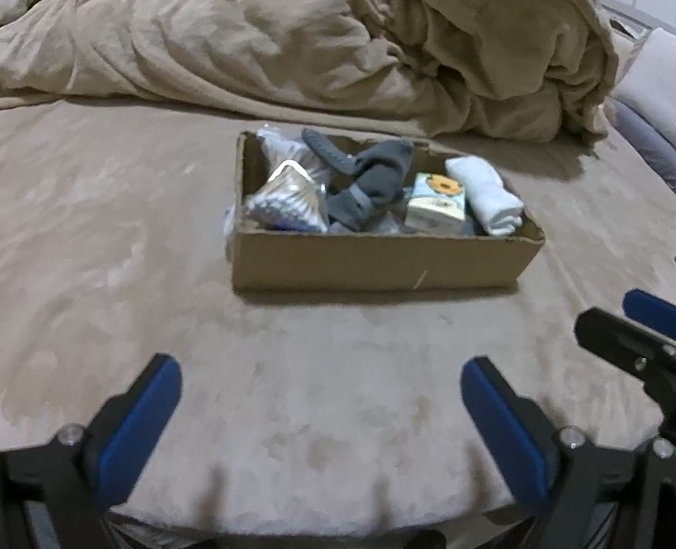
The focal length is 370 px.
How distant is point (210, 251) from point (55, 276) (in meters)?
0.140

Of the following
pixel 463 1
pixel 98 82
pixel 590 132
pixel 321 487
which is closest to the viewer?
pixel 321 487

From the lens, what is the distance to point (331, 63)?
1.344 ft

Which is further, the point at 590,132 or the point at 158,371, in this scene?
the point at 590,132

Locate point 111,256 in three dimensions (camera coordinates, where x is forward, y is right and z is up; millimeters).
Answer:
(260, -186, 14)

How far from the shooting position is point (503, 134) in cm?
54.5

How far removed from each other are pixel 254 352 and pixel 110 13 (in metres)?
0.539

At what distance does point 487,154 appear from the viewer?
0.509 meters

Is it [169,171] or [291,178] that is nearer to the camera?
[291,178]

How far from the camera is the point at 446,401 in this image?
0.249 meters

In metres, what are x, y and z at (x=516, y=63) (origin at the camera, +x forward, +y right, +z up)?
(0.388, 0.244, 0.279)

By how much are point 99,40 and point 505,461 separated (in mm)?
628

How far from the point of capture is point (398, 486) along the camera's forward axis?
21.1cm

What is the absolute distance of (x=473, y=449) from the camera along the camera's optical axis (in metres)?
0.231

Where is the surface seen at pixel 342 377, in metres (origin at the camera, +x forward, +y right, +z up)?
(0.245, 0.003, -0.071)

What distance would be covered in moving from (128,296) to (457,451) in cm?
26.6

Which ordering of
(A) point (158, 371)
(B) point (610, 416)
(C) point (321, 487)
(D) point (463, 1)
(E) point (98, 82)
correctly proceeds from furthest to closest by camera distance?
(E) point (98, 82)
(D) point (463, 1)
(B) point (610, 416)
(C) point (321, 487)
(A) point (158, 371)

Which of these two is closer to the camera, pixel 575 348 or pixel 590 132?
pixel 575 348

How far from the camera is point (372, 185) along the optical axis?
273 mm

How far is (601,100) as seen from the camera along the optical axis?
0.484 metres

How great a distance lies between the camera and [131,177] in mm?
329

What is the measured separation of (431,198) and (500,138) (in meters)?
0.396

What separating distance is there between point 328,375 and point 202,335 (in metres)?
0.091
